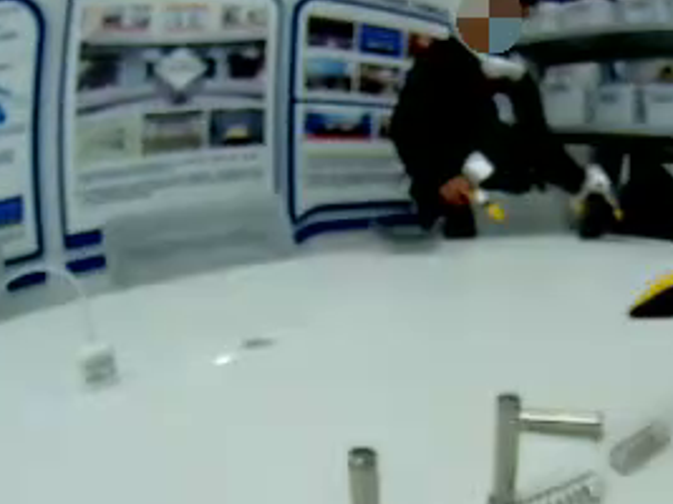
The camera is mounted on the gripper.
Camera-to-point 89,265 range? Report lengths in m. Answer: 2.04
Camera-to-point 326,147 range? Report lengths in m. Answer: 2.54
Camera-to-point 228,172 range? Report lengths in m. Answer: 2.32
